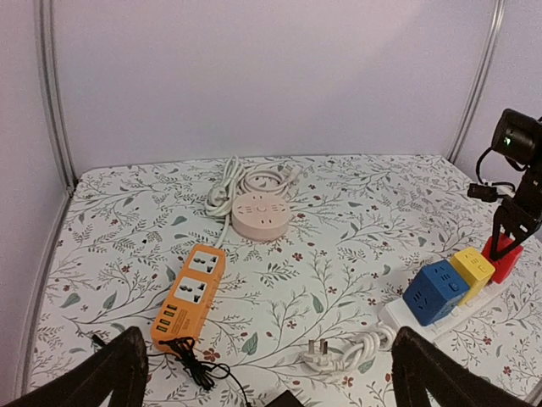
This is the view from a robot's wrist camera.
Question: Given a maximum fingertip travel of 10 centimeters, is the orange power strip out of reach of the gripper? Answer yes or no.
Answer: Yes

Question: In terms of the image's left and right, which way does the blue cube located at [437, 288] go to reach the orange power strip?
Answer: left

Question: Quick check: if the gripper pushes 10 centimeters straight ahead, do the fingertips go beyond the blue cube located at [437, 288]? Answer yes or no.
Answer: No

